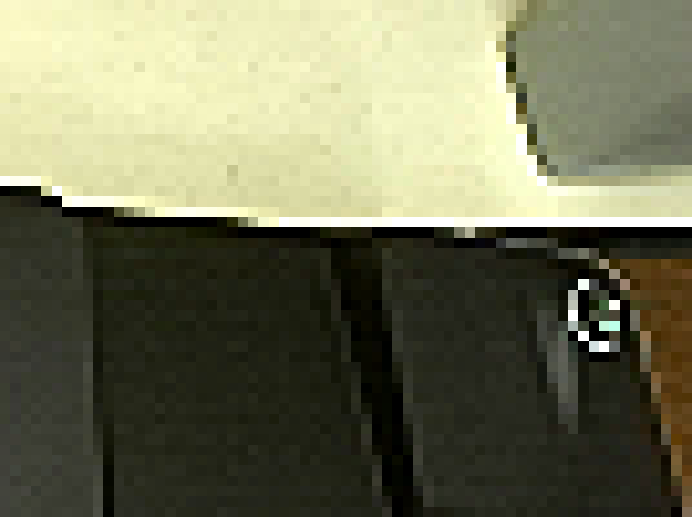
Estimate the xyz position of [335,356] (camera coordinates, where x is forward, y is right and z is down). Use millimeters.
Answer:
(612, -7, 65)

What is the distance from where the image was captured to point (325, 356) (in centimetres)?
60.7

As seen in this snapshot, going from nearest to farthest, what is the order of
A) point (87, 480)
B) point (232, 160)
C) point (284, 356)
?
point (87, 480) → point (284, 356) → point (232, 160)

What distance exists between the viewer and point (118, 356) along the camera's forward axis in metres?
0.532

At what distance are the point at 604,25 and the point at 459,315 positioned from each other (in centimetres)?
49.6

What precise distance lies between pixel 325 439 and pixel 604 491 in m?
0.205

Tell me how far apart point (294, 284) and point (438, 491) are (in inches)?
6.43

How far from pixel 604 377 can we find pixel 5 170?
517 mm

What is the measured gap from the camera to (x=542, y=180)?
3.794 ft

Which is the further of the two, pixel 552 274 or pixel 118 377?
pixel 552 274

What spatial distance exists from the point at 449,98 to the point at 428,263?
0.517 meters

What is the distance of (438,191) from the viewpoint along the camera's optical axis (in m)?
1.063

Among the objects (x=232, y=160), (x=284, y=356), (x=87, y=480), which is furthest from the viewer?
(x=232, y=160)

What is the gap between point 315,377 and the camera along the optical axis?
59.5cm

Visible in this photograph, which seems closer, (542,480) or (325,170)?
(542,480)

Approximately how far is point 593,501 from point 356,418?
17.6 centimetres

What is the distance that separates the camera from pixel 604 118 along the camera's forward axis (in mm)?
1058

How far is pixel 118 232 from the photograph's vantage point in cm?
57.0

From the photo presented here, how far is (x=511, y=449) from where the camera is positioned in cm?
60.9

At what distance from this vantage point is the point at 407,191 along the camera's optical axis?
103.9 cm

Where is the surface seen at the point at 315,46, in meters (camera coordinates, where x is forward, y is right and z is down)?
(1.023, -0.035, -0.226)

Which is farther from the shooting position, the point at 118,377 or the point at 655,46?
the point at 655,46

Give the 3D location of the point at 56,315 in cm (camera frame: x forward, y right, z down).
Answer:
(48.7, -15.3, 3.0)
